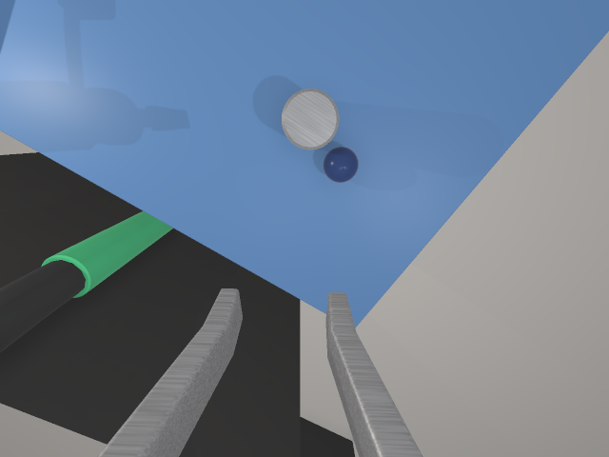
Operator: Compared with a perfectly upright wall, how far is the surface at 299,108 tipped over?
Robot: about 90°
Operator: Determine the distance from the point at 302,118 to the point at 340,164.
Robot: about 0.101 m
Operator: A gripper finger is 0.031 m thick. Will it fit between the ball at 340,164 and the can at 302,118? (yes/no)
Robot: no
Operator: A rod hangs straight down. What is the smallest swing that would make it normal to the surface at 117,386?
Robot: about 90°
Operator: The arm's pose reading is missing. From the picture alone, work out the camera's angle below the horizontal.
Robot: about 71°
